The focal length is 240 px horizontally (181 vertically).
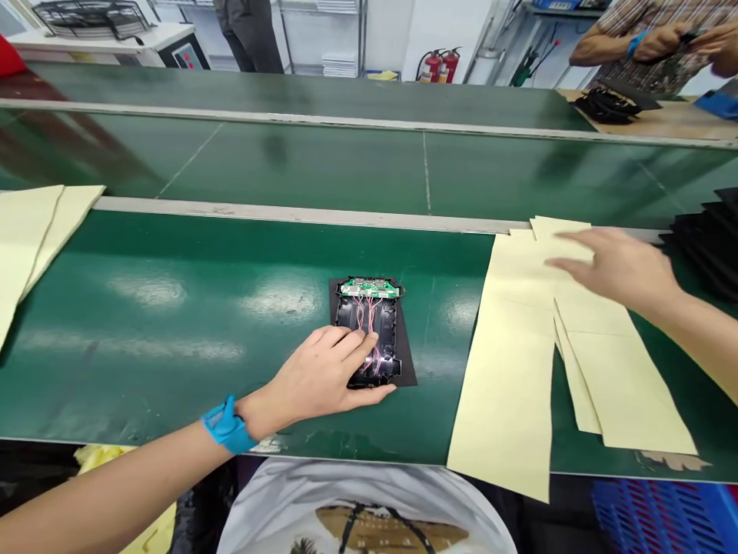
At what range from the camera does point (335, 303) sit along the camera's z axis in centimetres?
33.0

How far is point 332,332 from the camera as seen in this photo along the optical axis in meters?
0.27

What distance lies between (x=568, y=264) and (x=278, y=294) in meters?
0.38

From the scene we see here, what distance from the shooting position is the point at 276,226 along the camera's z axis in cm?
40.2

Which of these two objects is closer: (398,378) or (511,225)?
(398,378)

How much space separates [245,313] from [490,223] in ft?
1.48

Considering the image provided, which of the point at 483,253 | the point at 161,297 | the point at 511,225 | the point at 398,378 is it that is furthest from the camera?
the point at 511,225

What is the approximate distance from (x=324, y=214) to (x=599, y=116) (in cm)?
95.0

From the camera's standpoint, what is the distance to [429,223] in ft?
1.43

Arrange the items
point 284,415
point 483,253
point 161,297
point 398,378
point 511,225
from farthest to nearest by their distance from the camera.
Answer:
point 511,225 > point 483,253 > point 161,297 > point 398,378 > point 284,415

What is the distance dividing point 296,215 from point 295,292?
19.9cm

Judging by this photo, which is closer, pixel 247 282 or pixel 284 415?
pixel 284 415

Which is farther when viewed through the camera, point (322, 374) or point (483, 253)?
point (483, 253)

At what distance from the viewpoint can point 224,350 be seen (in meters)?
0.30

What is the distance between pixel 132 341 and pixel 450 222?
524mm

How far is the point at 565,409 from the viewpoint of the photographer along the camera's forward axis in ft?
0.94

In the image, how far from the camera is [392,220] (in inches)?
17.00

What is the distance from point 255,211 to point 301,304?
25.4cm

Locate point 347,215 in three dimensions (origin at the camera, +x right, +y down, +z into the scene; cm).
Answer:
(-4.0, -15.0, 44.5)

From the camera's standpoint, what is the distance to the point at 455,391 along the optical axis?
28.7 cm

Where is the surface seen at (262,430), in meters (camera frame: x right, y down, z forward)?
(-0.098, 0.186, 0.221)

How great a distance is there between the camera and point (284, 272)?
0.36 metres

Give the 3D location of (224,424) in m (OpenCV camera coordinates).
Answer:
(-0.124, 0.168, 0.206)
